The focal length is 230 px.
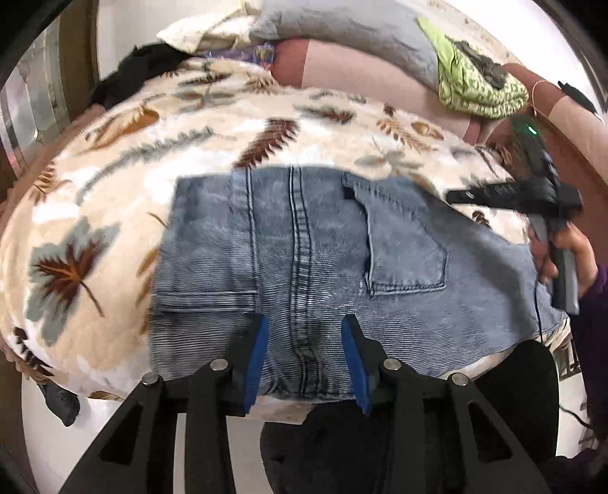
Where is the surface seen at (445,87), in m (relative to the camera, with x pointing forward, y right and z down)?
(0.469, 0.443, -0.543)

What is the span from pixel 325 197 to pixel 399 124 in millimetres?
494

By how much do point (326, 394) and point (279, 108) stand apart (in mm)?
475

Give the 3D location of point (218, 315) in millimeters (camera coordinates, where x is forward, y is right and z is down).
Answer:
(121, -47, 30)

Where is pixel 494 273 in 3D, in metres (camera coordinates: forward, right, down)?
(0.227, 0.249, 0.015)

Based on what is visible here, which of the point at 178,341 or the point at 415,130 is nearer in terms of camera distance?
the point at 178,341

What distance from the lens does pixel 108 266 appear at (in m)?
0.153

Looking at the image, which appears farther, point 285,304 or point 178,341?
point 285,304

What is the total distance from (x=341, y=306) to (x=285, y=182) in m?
0.113

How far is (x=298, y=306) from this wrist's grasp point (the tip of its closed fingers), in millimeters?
11

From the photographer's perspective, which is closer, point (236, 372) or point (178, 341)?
point (236, 372)

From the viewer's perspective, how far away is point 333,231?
0.166 meters

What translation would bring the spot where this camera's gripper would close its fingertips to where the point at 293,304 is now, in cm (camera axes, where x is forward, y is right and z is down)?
(0.7, -0.5, -0.9)

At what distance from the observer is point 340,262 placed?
0.507ft

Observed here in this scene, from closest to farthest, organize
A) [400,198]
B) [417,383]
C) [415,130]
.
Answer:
[417,383]
[400,198]
[415,130]

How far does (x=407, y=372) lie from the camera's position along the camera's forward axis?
0.068 m

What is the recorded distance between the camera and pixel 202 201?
167 mm

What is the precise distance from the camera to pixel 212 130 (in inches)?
11.51

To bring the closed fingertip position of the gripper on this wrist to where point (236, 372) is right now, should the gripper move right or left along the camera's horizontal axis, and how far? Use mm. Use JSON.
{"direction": "left", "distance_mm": 23}

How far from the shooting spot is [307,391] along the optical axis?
11.9 cm

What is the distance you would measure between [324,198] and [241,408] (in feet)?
0.536

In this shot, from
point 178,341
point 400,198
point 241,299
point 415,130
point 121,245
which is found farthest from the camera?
point 415,130

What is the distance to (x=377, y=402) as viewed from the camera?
62 mm

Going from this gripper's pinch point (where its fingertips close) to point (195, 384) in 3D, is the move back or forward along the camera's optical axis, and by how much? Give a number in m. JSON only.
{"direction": "back", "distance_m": 0.069}

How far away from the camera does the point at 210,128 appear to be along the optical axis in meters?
0.293

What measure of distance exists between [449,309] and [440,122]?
0.756 meters

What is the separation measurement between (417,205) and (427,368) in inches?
7.47
